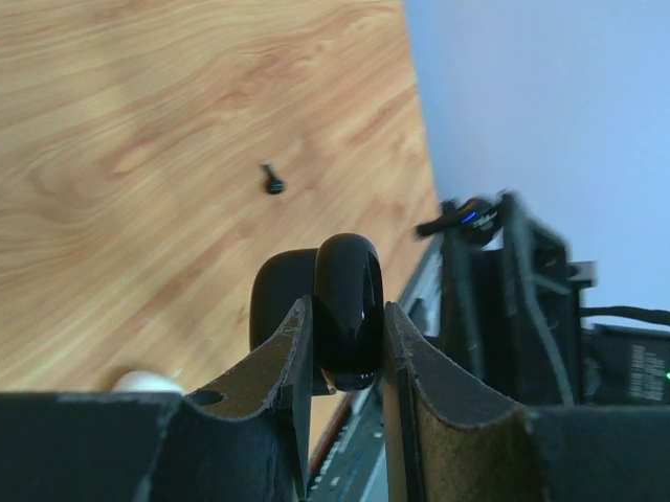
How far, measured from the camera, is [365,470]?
23.82 inches

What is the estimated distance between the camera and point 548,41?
642mm

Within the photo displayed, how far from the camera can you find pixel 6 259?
0.788ft

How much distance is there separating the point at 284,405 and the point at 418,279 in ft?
2.30

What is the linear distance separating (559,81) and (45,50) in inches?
25.95

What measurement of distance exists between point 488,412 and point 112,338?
0.919 ft

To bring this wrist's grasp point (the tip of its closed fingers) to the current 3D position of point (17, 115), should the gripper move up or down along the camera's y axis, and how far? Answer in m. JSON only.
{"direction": "up", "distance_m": 0.090}

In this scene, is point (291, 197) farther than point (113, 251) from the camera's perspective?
Yes

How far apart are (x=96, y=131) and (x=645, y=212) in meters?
0.78

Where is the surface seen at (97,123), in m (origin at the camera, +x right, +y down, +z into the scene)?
(-0.143, -0.077, 0.280)

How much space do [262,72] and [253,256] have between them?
0.539 feet

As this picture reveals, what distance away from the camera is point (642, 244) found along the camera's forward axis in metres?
0.74

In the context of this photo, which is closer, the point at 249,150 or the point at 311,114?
the point at 249,150

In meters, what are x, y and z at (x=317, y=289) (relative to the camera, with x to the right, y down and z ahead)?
(-0.005, 0.012, 0.142)

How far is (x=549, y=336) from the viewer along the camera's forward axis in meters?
0.19

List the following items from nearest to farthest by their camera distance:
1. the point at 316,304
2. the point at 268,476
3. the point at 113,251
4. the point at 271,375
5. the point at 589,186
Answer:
the point at 268,476, the point at 271,375, the point at 316,304, the point at 113,251, the point at 589,186

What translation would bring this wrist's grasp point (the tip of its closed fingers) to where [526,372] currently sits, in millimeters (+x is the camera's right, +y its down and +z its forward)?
(75, 33, 37)

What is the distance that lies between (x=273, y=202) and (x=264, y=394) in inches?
14.17

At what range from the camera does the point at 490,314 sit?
206 mm

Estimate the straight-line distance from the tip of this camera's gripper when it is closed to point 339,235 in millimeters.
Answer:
24

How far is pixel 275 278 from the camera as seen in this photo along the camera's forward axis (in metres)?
0.16

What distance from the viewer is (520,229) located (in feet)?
0.56

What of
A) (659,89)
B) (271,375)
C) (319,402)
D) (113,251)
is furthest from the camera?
(659,89)

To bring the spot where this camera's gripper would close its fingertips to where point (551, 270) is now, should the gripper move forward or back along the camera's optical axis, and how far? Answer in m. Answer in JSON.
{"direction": "forward", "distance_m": 0.058}

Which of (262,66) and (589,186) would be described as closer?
(262,66)

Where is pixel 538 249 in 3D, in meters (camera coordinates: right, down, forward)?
(0.093, -0.001, 0.202)

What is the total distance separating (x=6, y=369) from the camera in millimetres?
242
